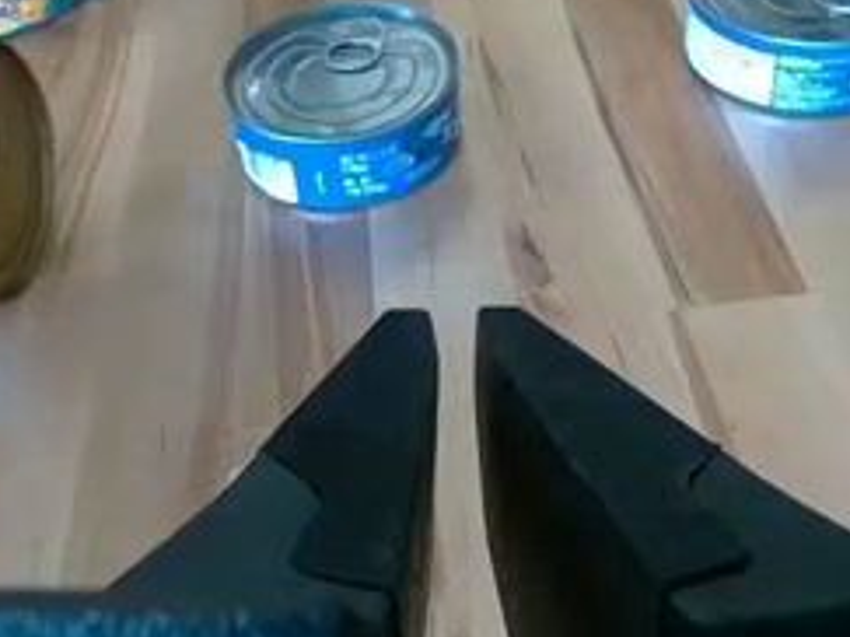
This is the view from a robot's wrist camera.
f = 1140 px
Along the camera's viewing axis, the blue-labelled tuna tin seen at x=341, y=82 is 40.4 cm out.
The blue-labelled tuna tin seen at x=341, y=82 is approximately 8.0 cm in width.
